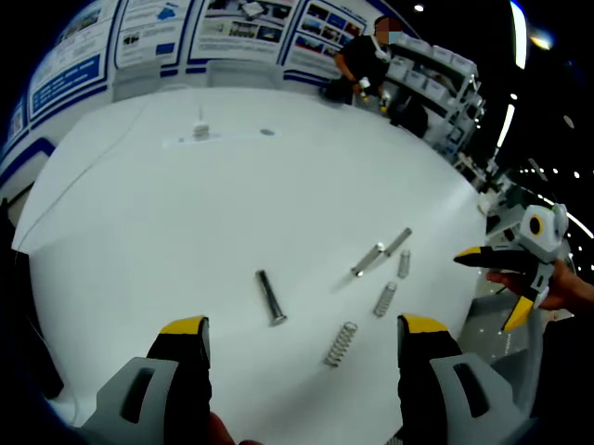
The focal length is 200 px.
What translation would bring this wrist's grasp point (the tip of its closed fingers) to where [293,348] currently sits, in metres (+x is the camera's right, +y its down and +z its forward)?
(-0.010, 0.060, 0.051)

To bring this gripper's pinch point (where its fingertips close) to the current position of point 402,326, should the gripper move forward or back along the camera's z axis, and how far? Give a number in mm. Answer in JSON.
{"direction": "back", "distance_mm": 23}

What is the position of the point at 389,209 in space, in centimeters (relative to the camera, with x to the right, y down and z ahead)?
(18.6, -3.7, 38.1)

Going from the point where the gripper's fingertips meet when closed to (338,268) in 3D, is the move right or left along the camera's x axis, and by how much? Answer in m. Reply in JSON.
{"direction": "right", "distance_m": 0.045}

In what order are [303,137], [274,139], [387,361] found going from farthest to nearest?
[303,137]
[274,139]
[387,361]

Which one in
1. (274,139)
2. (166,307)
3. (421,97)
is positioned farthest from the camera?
(421,97)

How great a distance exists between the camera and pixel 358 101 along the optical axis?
123.9 cm

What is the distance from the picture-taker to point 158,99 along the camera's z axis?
1.597 feet

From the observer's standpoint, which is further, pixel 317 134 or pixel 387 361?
pixel 317 134

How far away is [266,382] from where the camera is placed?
0.14 meters

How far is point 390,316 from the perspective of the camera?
21.7cm

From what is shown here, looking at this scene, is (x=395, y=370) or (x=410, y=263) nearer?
(x=395, y=370)

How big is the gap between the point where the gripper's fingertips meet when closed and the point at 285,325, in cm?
7.8

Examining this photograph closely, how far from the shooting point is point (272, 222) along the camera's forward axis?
10.35 inches

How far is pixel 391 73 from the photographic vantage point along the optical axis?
6.080 feet

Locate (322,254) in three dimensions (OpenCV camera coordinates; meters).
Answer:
(0.029, 0.036, 0.253)

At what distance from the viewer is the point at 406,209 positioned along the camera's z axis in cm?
40.8

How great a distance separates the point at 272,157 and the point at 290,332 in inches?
12.53

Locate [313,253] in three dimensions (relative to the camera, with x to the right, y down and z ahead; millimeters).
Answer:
(17, 34, 250)

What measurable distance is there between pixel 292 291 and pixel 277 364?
8.2 cm

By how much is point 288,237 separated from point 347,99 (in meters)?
1.40

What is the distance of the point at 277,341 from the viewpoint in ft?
0.55

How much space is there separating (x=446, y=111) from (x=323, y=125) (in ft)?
6.64

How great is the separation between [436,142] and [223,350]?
8.989 ft

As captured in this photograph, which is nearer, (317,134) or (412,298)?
(412,298)

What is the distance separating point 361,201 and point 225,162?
0.26m

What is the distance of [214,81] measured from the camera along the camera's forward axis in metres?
0.69
